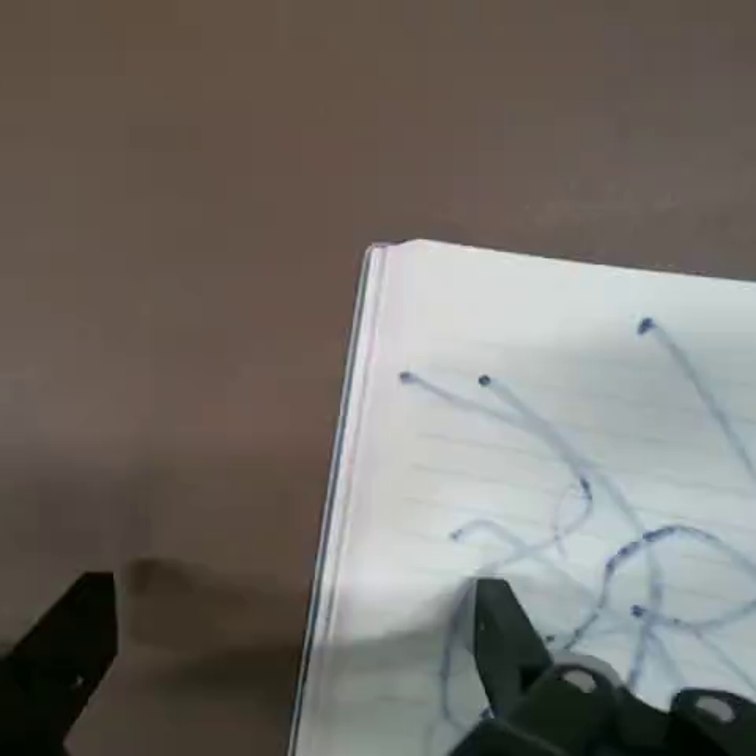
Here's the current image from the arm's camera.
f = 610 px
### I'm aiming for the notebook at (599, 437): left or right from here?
Right

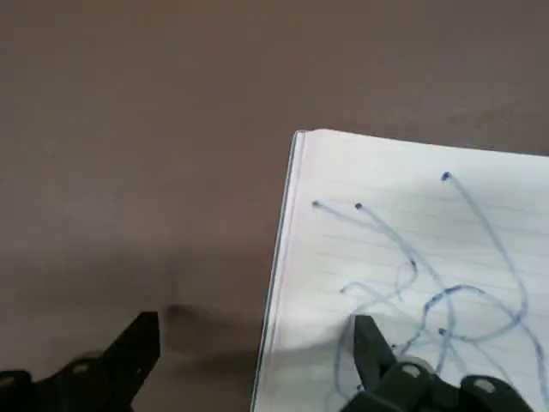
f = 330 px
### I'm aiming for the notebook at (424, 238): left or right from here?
Right

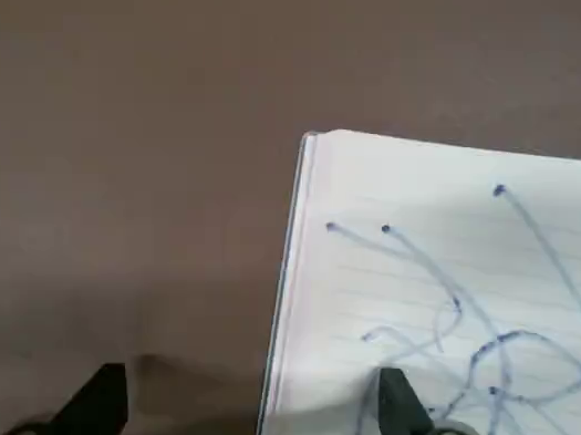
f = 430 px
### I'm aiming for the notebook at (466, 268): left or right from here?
Right

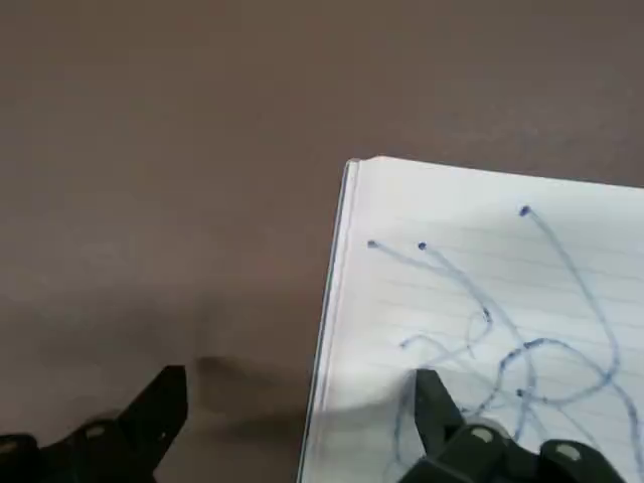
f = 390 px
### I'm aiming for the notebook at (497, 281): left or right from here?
Right

